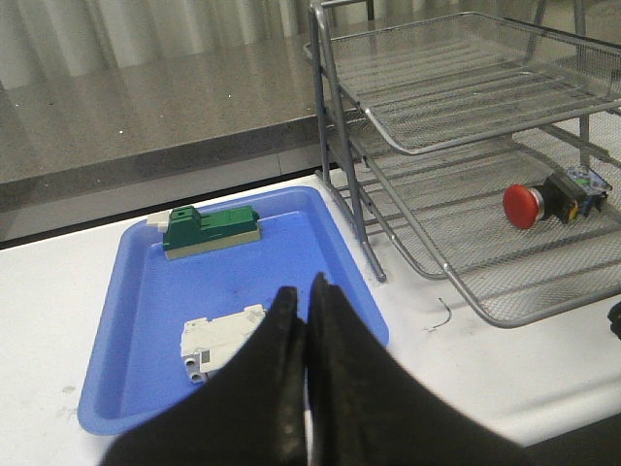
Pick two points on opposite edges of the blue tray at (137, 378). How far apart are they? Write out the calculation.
Real size ~ 26.2 cm
Edges: (95, 339), (350, 254)
Apparent size = sqrt((350 - 95)**2 + (339 - 254)**2) = 269 px
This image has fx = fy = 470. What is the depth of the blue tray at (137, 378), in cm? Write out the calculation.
Distance from the camera = focal length * real size / apparent size = 470 * 26.2 / 269 = 45.8 cm
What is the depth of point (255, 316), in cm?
43.5
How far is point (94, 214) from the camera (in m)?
0.70
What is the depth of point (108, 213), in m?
0.70
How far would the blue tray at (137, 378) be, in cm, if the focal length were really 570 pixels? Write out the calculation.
Distance from the camera = focal length * real size / apparent size = 570 * 26.2 / 269 = 55.5 cm
